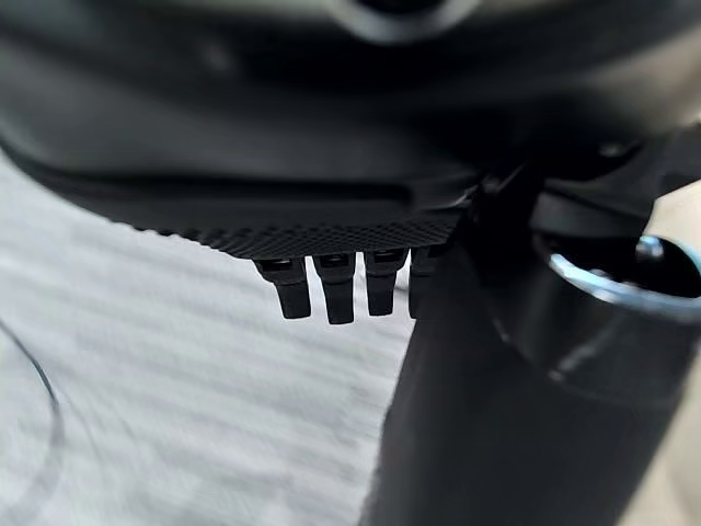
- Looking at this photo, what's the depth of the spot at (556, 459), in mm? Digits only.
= 64
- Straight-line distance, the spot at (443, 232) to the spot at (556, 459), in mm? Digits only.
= 53
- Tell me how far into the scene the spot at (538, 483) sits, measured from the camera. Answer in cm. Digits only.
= 6.8
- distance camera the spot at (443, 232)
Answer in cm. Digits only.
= 8.3
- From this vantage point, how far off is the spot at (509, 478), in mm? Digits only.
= 69
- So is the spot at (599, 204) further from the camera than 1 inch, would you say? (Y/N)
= Y.
